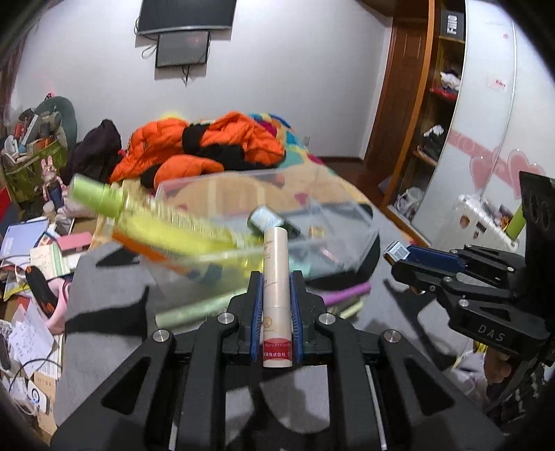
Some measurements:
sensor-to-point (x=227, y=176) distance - 1.0 ft
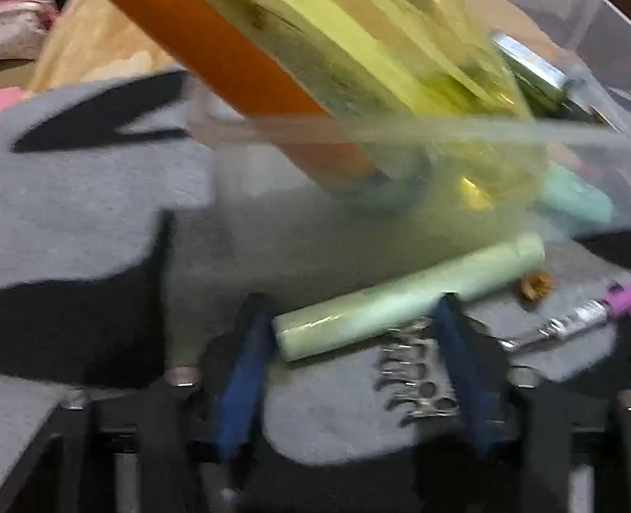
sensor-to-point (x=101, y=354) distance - 0.4 ft
